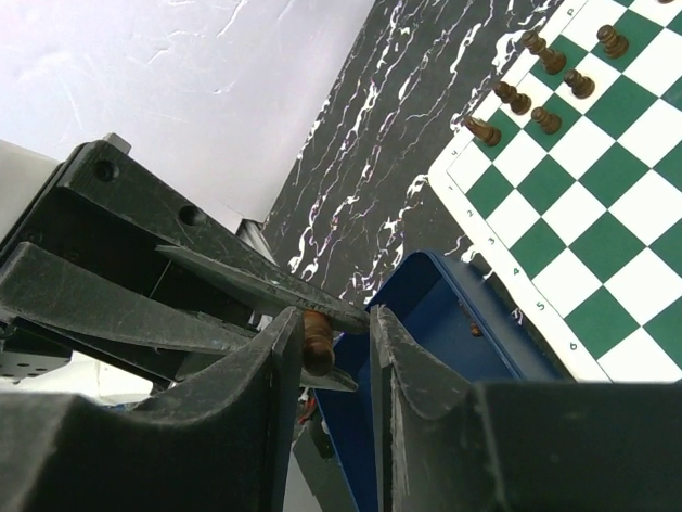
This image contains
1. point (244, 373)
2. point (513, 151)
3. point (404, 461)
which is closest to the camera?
point (404, 461)

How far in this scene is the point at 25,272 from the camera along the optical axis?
153mm

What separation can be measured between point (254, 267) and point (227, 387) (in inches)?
3.77

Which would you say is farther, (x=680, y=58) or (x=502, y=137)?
(x=502, y=137)

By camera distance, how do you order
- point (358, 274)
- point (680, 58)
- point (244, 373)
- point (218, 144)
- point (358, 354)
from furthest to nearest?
point (218, 144), point (358, 274), point (358, 354), point (680, 58), point (244, 373)

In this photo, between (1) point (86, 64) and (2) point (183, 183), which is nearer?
(1) point (86, 64)

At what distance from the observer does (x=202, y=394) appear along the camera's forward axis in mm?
79

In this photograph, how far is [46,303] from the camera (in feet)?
0.506

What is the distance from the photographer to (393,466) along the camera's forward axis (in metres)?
0.077

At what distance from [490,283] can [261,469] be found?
331 millimetres

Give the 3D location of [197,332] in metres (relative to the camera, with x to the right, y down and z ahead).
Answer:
(-0.049, 0.026, 0.163)

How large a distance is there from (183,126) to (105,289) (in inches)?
21.32

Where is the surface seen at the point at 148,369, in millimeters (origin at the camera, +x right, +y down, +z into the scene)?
(-79, 46, 193)

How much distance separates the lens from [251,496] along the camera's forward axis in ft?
0.261

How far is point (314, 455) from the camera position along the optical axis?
521mm

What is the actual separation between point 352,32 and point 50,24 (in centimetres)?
36.0

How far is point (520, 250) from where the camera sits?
371 millimetres

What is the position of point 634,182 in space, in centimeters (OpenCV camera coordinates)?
(20.1, -5.0, 31.3)

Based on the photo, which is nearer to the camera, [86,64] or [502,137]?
[502,137]

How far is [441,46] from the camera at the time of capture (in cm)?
49.5

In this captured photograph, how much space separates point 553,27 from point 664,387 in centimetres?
43.8

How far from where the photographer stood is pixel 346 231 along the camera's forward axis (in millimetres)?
561
